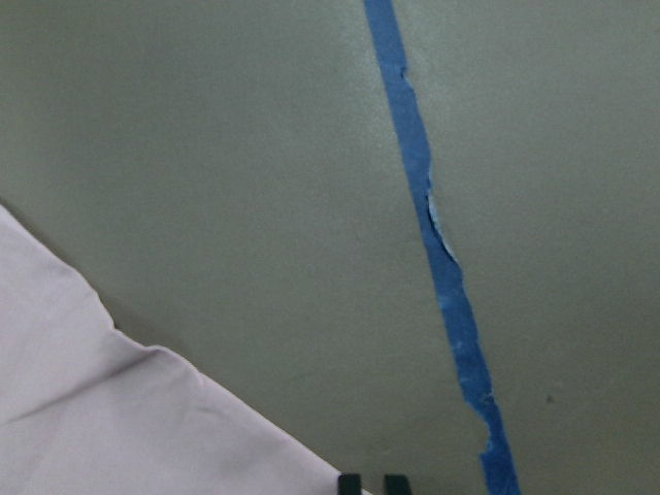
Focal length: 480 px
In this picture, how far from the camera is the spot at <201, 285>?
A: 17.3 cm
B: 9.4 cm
A
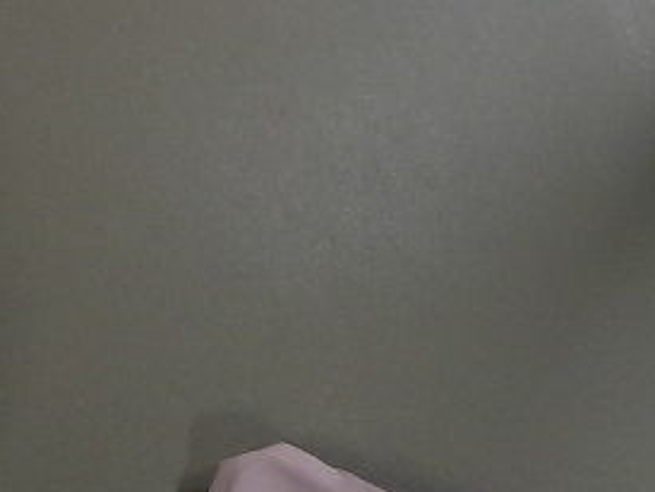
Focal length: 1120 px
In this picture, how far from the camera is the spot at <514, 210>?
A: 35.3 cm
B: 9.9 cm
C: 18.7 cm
A
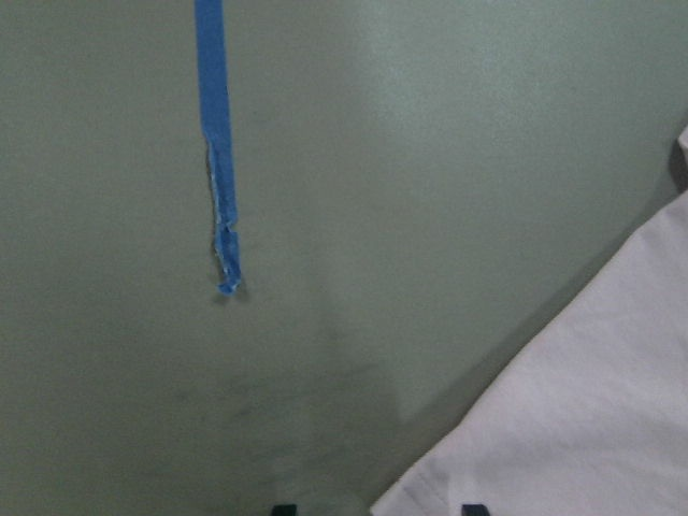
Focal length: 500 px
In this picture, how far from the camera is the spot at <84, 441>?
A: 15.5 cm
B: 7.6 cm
A
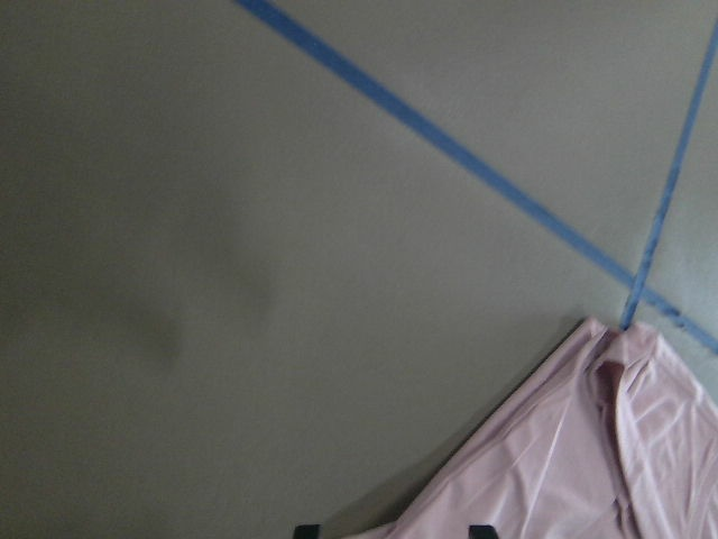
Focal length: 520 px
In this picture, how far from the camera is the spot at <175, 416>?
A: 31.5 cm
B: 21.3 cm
B
